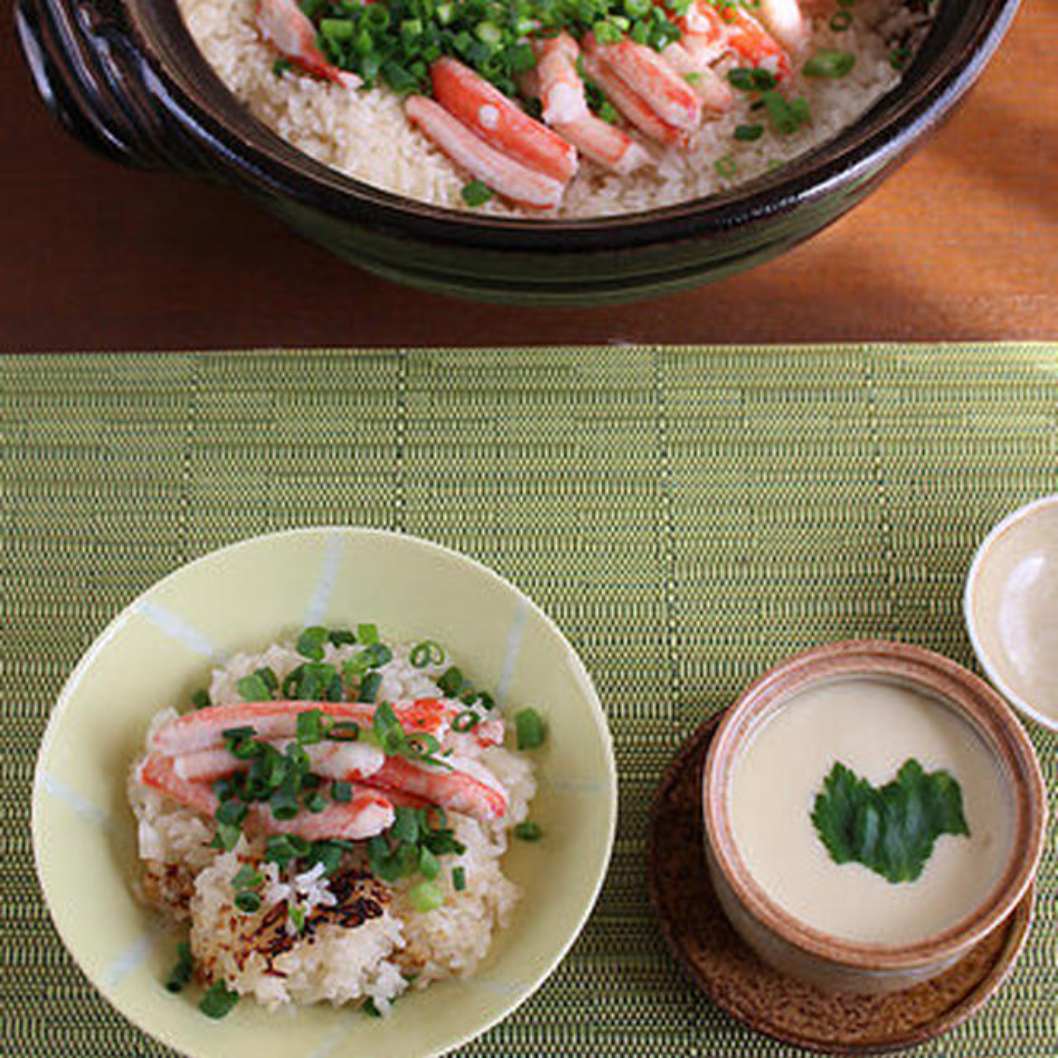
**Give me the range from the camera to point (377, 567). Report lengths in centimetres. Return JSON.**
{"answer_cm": 61.8}

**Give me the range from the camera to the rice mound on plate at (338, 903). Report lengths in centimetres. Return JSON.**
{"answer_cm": 57.2}

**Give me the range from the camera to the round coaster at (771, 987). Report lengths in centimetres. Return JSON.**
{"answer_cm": 59.6}

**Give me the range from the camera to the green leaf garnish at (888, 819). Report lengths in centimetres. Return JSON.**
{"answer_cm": 58.3}

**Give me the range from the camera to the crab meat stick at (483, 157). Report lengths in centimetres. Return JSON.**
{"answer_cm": 67.4}

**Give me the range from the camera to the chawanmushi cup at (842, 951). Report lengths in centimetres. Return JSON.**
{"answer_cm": 55.6}

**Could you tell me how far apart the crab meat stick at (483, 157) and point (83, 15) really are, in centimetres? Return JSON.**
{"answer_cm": 12.5}

